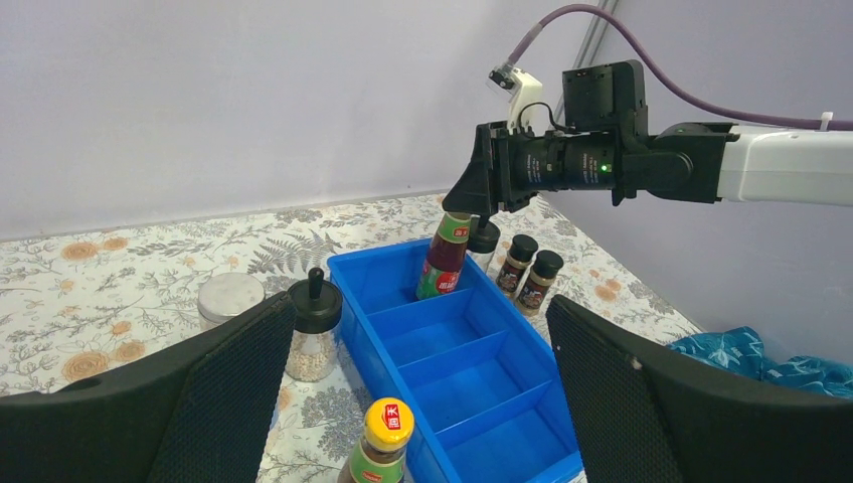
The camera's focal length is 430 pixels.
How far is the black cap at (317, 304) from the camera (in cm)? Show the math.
Actual size: about 6.8 cm
Edges: (310, 270), (323, 332)
Size in the image = sqrt((323 - 310)^2 + (332 - 270)^2) = 63 px
Depth = focal length * actual size / size in the image = 430 * 6.8 / 63 = 46.4 cm
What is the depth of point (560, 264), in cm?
63.0
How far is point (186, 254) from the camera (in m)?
0.622
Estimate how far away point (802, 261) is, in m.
0.672
